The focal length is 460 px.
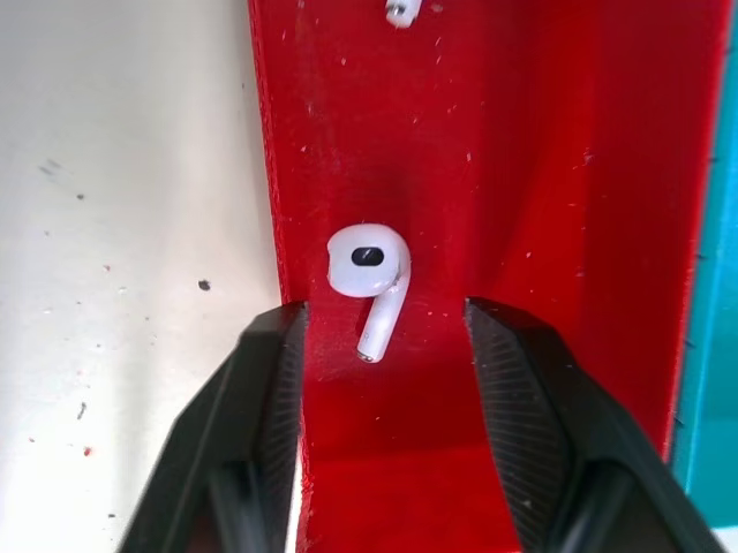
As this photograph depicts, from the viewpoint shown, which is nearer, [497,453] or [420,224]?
[497,453]

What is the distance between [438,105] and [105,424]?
13.6cm

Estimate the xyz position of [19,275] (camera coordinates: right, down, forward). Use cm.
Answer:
(-9.6, 0.0, 12.6)

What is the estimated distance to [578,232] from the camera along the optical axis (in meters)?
0.13

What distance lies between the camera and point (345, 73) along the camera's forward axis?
11.6cm

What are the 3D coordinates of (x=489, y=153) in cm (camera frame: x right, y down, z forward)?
(3.5, -3.4, 12.5)

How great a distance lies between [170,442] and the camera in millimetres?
64

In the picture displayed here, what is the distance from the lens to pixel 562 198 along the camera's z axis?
129 millimetres

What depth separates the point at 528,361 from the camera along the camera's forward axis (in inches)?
2.76

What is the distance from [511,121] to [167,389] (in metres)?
0.13

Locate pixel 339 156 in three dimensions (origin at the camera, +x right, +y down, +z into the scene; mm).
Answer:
(-6, -32, 121)

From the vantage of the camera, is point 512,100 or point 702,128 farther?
point 512,100

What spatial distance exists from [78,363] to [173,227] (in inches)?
2.00

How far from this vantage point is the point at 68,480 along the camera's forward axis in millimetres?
143

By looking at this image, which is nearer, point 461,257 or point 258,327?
point 258,327

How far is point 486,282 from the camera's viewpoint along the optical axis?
0.13 meters

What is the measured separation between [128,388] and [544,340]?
0.12m

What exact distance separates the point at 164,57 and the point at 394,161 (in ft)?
0.21

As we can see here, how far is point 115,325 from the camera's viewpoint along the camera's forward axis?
0.433 ft

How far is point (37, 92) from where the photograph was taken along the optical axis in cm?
11.5

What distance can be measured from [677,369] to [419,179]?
7.6 centimetres
